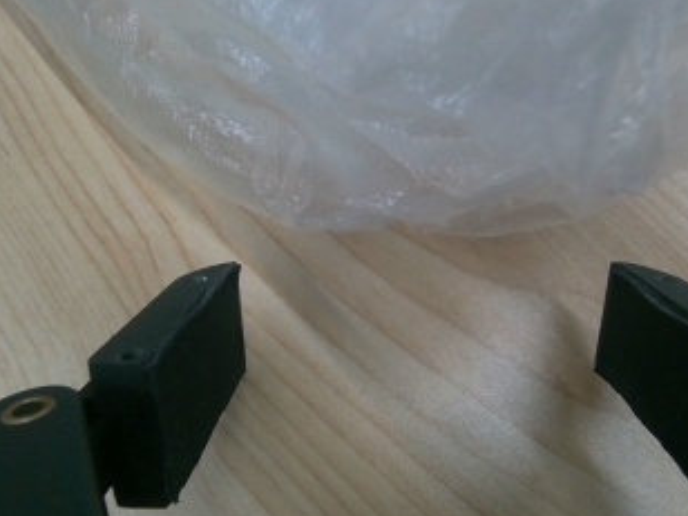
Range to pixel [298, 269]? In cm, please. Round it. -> approx. 12 cm
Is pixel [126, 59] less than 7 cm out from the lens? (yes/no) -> no
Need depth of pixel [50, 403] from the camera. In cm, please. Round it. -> approx. 6 cm
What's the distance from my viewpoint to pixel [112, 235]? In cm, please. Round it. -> approx. 12 cm
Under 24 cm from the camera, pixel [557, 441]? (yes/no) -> yes
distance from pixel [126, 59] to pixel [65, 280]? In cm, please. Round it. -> approx. 5 cm
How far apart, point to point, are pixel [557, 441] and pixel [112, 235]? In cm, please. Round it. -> approx. 11 cm
